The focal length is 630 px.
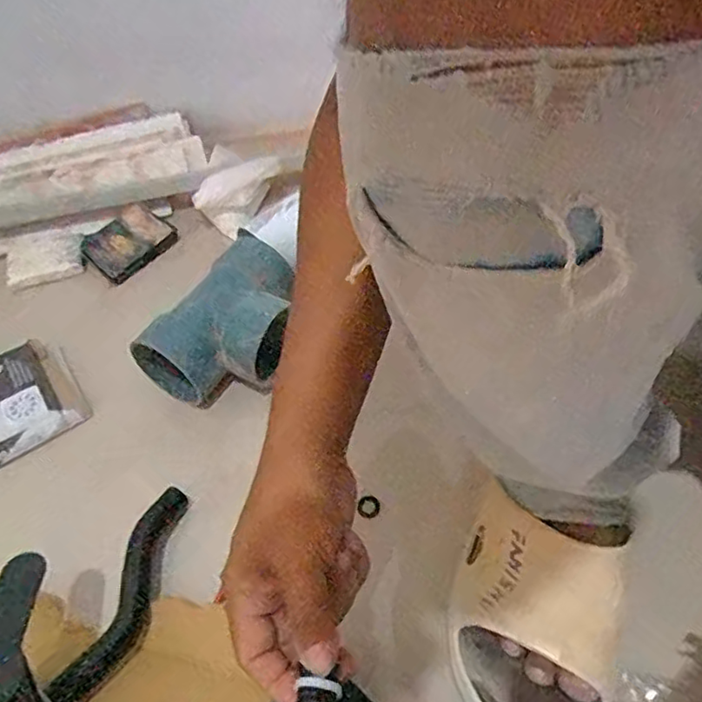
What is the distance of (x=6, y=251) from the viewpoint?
2.396 ft

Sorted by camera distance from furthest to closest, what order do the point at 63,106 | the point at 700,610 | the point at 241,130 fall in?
the point at 241,130 > the point at 63,106 > the point at 700,610

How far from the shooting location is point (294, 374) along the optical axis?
37.6 cm

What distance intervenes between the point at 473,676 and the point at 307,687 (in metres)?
0.126

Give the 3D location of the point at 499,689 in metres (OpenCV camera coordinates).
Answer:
(0.094, 0.214, 0.398)

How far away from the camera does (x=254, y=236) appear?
63.1cm

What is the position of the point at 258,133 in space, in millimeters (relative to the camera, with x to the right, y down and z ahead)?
(-124, -291, 844)

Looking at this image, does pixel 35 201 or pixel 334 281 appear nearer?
pixel 334 281

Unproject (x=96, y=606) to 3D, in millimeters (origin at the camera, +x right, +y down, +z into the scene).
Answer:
(-200, 201, 496)

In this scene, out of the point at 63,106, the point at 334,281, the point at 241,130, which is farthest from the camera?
the point at 241,130

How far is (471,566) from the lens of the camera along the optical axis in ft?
1.433

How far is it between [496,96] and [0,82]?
62.5 centimetres

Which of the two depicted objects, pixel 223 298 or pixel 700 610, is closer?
pixel 700 610

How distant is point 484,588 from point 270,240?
38.4 cm

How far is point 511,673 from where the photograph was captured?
40.2 cm

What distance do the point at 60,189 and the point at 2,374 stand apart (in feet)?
0.925

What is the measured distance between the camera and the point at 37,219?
0.758 meters

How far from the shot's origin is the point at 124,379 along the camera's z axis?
2.087 feet

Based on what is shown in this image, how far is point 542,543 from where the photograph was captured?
42.2cm

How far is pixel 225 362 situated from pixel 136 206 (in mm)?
286

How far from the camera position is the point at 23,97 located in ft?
2.224

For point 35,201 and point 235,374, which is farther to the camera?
point 35,201
